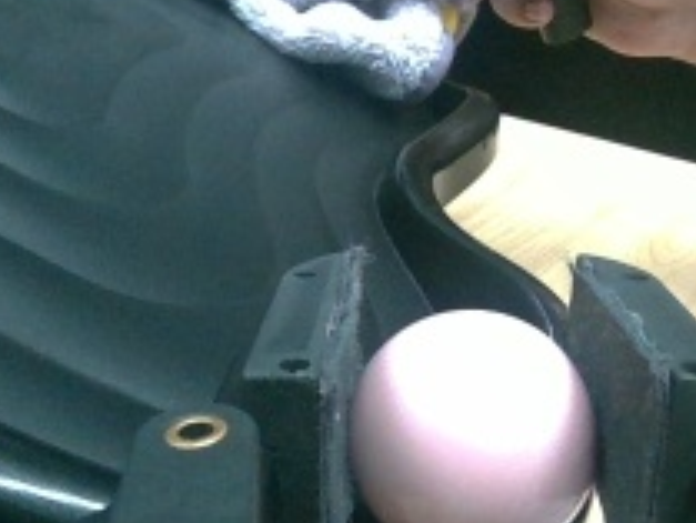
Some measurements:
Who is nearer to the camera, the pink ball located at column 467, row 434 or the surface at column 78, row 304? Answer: pink ball located at column 467, row 434
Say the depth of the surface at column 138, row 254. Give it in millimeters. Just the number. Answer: 204
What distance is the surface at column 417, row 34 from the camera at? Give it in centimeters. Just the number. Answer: 27.4
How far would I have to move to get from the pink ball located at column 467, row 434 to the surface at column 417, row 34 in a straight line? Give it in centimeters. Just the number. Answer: 21.8
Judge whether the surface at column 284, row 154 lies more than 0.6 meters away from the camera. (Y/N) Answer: N
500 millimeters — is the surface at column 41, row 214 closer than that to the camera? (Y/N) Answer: Y
